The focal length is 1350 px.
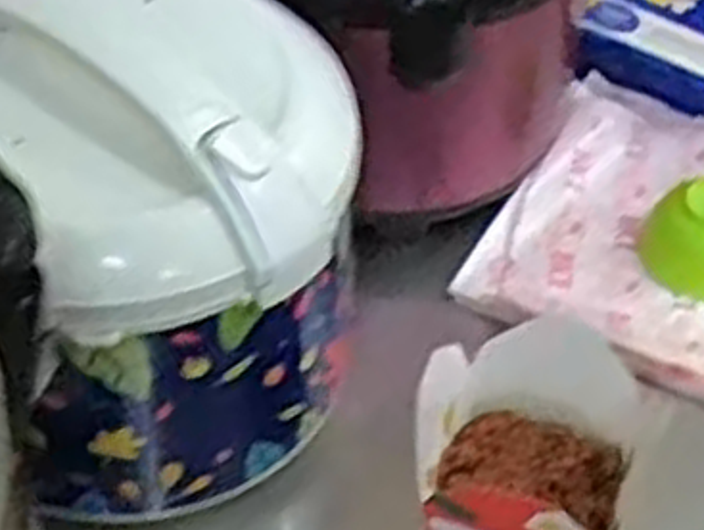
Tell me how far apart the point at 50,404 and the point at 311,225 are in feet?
0.506

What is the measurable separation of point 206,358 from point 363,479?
27.4 centimetres

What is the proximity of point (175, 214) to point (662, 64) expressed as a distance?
1.506 ft

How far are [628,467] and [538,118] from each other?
277 mm

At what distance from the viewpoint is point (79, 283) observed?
67.9 cm

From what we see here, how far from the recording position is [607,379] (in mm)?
752

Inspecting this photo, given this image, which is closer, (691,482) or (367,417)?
(691,482)

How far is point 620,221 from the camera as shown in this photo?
3.088ft

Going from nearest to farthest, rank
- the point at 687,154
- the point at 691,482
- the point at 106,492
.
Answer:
the point at 106,492, the point at 691,482, the point at 687,154

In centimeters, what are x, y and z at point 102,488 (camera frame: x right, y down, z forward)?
(-13.2, 11.9, 72.6)

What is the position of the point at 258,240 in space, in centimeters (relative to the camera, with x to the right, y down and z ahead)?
(-4.4, -1.1, 63.4)

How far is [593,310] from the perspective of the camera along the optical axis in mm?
886

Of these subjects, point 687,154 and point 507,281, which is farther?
point 687,154

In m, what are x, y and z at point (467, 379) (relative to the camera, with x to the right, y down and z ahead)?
(0.065, 0.065, 0.762)

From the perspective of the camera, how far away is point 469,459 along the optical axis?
2.494 feet

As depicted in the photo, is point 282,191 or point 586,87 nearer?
point 282,191

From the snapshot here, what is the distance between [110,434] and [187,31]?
20.7 centimetres

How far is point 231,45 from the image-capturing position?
68.1 centimetres

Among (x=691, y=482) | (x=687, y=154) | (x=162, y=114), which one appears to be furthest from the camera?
(x=687, y=154)

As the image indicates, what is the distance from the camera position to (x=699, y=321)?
877 millimetres

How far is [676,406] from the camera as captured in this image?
32.83 inches

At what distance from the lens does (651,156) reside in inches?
38.83

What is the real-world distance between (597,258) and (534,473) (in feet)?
0.698
